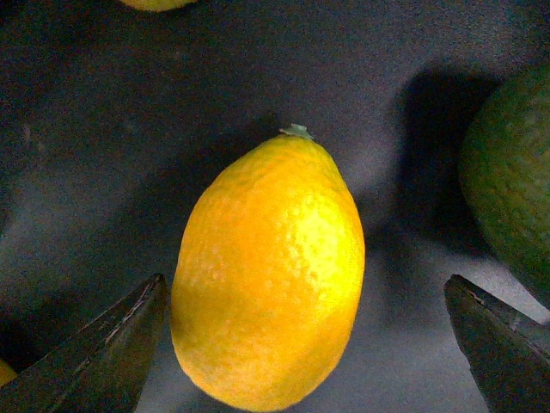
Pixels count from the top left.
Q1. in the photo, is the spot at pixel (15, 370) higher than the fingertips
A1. no

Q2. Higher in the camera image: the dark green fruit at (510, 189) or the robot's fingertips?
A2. the dark green fruit at (510, 189)

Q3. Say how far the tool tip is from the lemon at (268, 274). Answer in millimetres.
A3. 24 millimetres

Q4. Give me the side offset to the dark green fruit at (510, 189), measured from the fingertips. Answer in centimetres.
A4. 5.0 centimetres right

